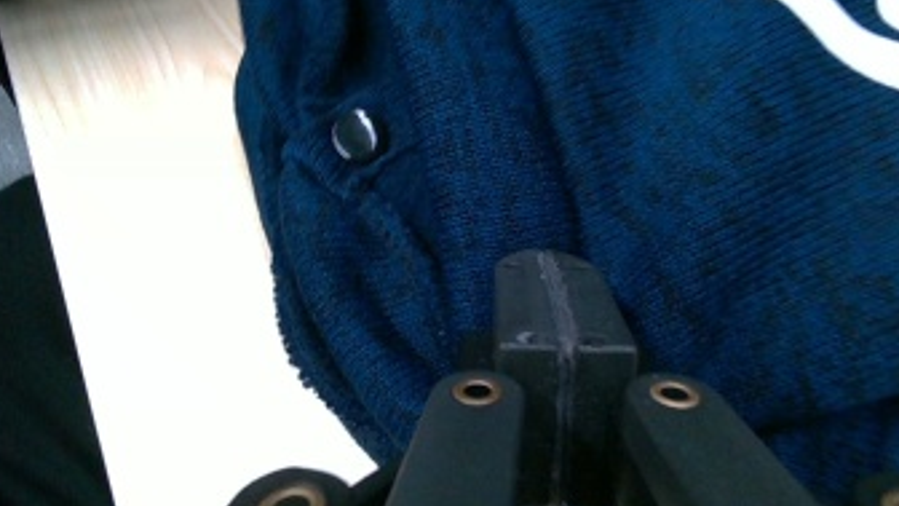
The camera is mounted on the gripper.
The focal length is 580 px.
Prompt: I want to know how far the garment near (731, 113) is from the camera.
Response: ~146 mm

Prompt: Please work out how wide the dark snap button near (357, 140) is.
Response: ~13 mm

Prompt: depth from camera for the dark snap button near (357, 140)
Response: ~169 mm

